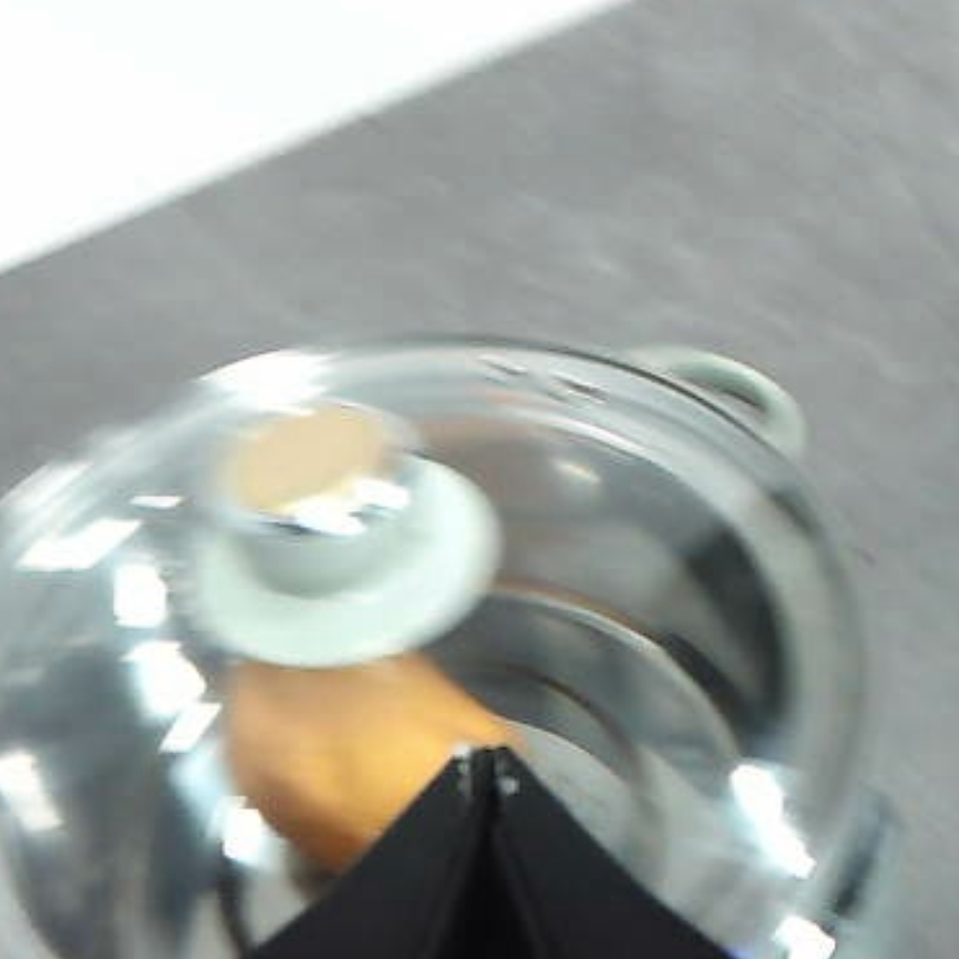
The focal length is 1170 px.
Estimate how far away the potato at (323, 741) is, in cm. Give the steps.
Physical size ≈ 5.6 cm
Edges: (249, 800), (428, 659)
Size in the image = √((428 − 249)² + (800 − 659)²) = 228 px
Distance = focal length × physical size / size in the image = 1170 × 5.6 / 228 = 28.7 cm
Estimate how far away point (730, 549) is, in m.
0.326
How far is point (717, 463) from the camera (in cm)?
32.7
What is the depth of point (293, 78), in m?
0.791
